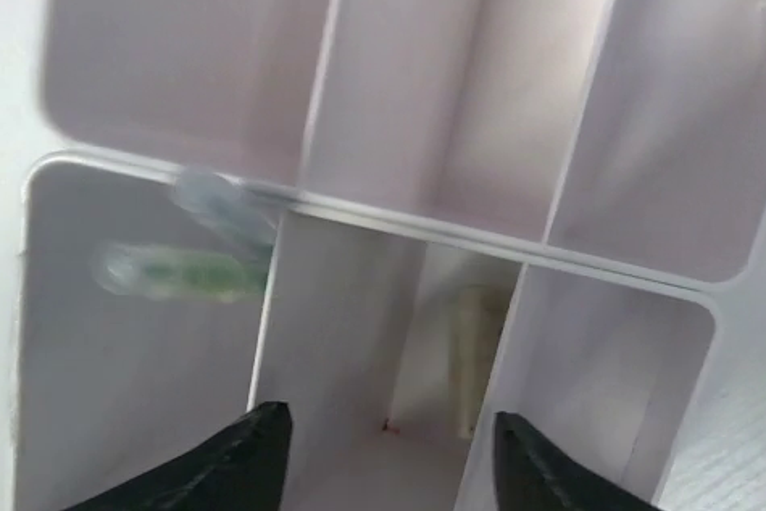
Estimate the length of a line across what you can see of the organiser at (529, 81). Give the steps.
Physical size ≈ 15.5 cm
Opposite edges: (29, 245), (727, 283)
Size in the image = √((727 − 29)² + (283 − 245)²) = 699 px
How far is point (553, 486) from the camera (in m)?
0.096
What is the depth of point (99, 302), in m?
0.143
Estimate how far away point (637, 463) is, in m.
0.216
